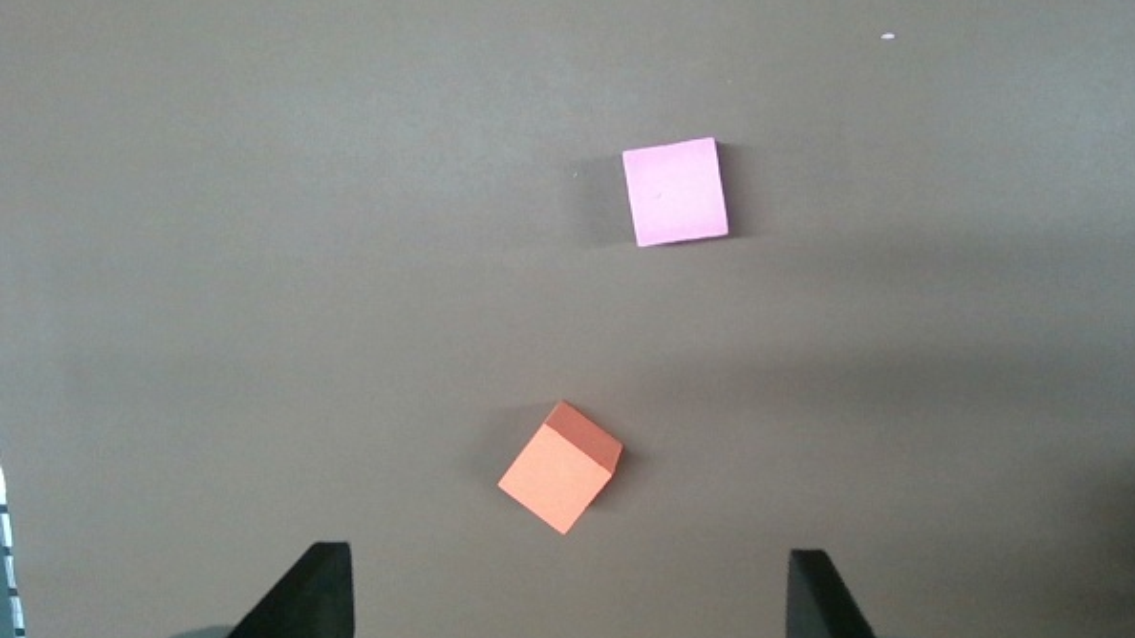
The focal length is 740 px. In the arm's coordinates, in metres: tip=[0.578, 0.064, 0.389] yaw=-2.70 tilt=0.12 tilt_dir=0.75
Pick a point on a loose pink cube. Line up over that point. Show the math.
Loose pink cube: at (673, 190)
Where the gripper would land: (666, 325)
Gap right in the image: about 0.009 m
Gap up in the image: about 0.098 m
Image right, in the arm's axes = (cos(yaw), sin(yaw)) = (cos(-2.70), sin(-2.70)) = (-0.904, -0.427)
Image up, in the arm's axes = (-sin(yaw), cos(yaw)) = (0.427, -0.904)
Move = gap right * image right + gap up * image up = 0.009 * (-0.904, -0.427) + 0.098 * (0.427, -0.904) = (0.034, -0.092) m
New position = tip + move = (0.578, 0.064) + (0.034, -0.092) = (0.612, -0.028) m
Length of the move = sqrt(0.034^2 + (-0.092)^2) = 0.098 m
Lined up before moving (within 0.02 m)? 0.098 >= 0.02, so no
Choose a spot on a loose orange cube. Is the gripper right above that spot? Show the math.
Loose orange cube: at (560, 467)
Where the gripper would land: (666, 325)
Gap right in the image: about -0.071 m
Gap up in the image: about -0.091 m
Image right, in the arm's axes = (cos(yaw), sin(yaw)) = (cos(-2.70), sin(-2.70)) = (-0.904, -0.427)
Image up, in the arm's axes = (-sin(yaw), cos(yaw)) = (0.427, -0.904)
Move = gap right * image right + gap up * image up = -0.071 * (-0.904, -0.427) + (-0.091) * (0.427, -0.904) = (0.025, 0.113) m
New position = tip + move = (0.578, 0.064) + (0.025, 0.113) = (0.603, 0.177) m
Length of the move = sqrt(0.025^2 + 0.113^2) = 0.116 m
Lined up (within 0.02 m)? 0.116 >= 0.02, so no
